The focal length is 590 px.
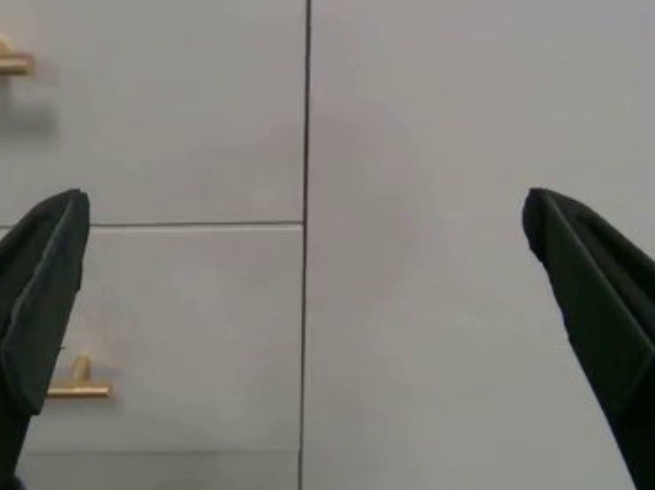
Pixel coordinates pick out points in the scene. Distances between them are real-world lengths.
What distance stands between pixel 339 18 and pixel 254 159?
0.09m

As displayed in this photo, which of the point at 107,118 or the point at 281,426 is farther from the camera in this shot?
the point at 281,426

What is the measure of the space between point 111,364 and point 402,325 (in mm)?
208

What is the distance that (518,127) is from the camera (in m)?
0.33

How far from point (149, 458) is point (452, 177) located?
34.5 centimetres

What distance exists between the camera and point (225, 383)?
43.4cm

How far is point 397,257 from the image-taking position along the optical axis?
0.38 meters

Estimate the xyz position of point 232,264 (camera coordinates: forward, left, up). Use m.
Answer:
(0.364, 0.060, -0.012)

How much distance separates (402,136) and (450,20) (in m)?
0.07

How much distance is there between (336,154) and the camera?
325 mm

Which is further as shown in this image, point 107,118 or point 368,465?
point 368,465

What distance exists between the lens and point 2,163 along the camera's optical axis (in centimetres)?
30.2

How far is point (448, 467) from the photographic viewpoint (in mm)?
538

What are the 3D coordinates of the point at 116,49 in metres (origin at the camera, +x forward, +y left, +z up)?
(0.272, 0.103, 0.096)

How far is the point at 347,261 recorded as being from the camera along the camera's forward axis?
1.230 ft

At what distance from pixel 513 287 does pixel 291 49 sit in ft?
0.73

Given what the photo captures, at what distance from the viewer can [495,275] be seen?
1.302 ft

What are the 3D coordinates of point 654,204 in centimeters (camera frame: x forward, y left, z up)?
(37.3, -19.7, 2.5)

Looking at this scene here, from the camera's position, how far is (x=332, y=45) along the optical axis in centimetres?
28.6

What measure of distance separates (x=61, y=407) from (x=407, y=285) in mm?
275

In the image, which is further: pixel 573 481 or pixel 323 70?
pixel 573 481
